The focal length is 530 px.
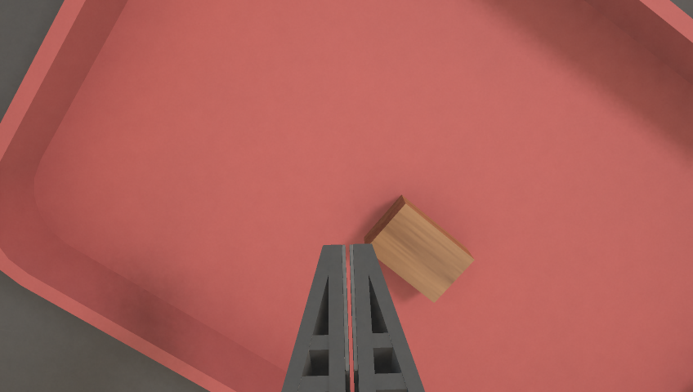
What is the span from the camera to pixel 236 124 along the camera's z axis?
190mm

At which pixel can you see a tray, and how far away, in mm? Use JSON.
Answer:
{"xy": [313, 137], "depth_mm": 191}

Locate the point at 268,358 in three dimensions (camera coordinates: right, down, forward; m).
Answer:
(-0.031, 0.066, 0.213)

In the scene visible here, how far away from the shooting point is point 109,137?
0.624 feet

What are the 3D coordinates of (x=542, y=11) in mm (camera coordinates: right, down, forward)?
(67, -63, 182)

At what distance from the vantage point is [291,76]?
18.6 centimetres

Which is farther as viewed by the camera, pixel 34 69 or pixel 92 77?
pixel 92 77

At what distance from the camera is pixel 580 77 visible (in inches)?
7.38

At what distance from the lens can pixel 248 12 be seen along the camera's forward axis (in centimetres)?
18.0

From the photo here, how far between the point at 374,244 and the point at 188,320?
0.260 feet

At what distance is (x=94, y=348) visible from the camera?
0.703ft

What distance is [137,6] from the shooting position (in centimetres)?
17.9

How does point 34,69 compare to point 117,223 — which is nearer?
point 34,69

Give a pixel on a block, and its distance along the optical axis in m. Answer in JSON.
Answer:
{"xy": [418, 249], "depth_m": 0.189}

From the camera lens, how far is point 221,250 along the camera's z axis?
0.201m

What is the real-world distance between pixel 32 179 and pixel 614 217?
216 millimetres

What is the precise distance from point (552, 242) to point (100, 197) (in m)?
0.171
